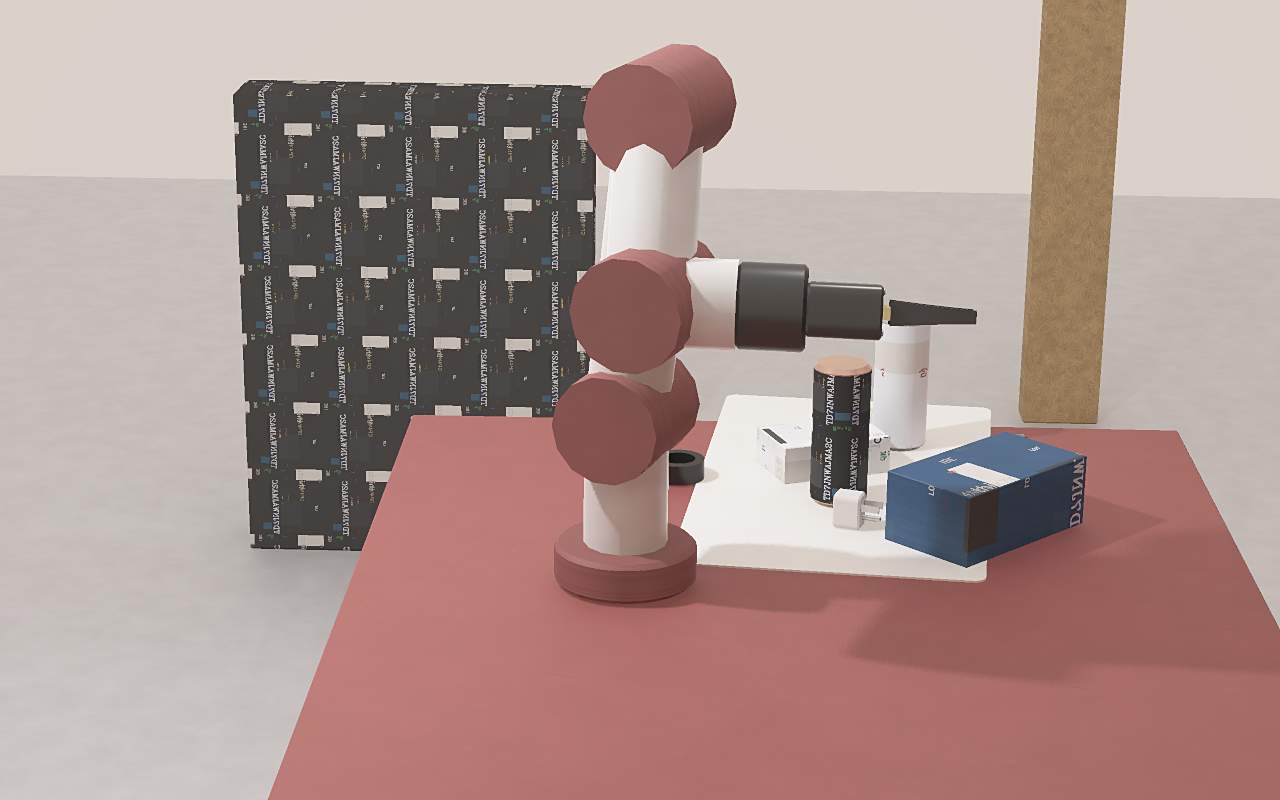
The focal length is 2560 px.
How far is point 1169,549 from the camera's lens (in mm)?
2280

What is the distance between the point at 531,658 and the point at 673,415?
0.790ft

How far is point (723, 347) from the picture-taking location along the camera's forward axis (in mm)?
2016

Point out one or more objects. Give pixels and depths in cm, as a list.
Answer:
- can (840, 427): 233.8 cm

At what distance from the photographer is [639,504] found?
7.020 feet

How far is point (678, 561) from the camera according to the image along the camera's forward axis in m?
2.149

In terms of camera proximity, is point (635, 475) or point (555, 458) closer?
point (635, 475)

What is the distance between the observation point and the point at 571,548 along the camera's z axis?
216.6 cm

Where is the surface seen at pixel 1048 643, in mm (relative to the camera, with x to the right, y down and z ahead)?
(331, 197, 2077)

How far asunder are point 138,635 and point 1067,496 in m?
2.066

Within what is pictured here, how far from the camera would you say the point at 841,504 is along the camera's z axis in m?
2.306

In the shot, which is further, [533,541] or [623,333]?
[533,541]

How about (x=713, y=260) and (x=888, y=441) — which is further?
(x=888, y=441)

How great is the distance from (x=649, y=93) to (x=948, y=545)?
1.662 ft

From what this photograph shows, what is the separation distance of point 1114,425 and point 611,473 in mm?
3063

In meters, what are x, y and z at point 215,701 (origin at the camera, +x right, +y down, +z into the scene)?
(-0.624, 0.443, 3.762)

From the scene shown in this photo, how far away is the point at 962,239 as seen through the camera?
21.044 ft

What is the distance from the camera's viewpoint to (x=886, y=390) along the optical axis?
2504mm
